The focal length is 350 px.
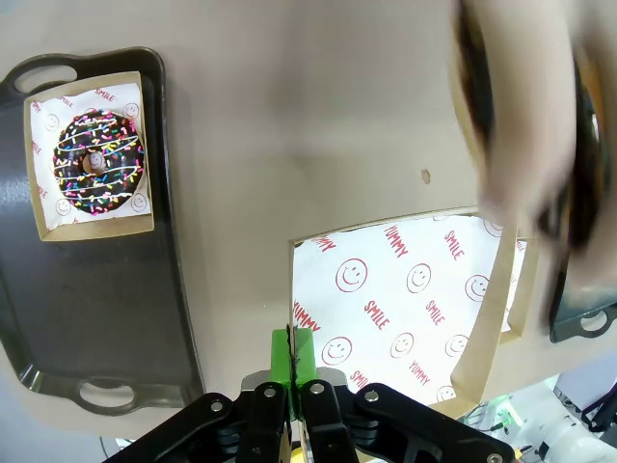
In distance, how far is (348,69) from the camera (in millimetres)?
315

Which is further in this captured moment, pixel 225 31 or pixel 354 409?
pixel 225 31

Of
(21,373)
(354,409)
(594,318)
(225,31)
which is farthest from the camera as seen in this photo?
(594,318)

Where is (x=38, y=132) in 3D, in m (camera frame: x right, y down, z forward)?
(-0.261, -0.104, 0.263)

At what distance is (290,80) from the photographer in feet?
1.02

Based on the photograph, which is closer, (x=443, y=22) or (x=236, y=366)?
(x=443, y=22)

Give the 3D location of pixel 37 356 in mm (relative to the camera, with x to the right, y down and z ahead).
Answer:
(-359, 160, 356)

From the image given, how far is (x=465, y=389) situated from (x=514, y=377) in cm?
38.7

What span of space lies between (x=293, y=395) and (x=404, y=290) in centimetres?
9.1

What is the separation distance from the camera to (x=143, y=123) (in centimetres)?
27.4

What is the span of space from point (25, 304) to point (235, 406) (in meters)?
0.41

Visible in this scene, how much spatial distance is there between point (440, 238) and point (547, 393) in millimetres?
773

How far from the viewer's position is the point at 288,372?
113 millimetres

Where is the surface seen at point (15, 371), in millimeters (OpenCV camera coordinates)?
(-398, 185, 340)

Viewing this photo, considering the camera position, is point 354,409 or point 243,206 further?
point 243,206

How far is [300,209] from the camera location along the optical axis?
0.35 m

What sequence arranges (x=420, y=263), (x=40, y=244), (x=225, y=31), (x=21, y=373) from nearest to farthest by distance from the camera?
(x=420, y=263), (x=225, y=31), (x=40, y=244), (x=21, y=373)

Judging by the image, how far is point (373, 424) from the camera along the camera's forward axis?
89 millimetres

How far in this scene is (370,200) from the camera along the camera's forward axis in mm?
355

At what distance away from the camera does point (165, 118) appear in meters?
0.29

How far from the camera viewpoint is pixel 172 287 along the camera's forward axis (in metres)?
0.35

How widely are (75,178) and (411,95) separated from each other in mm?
336
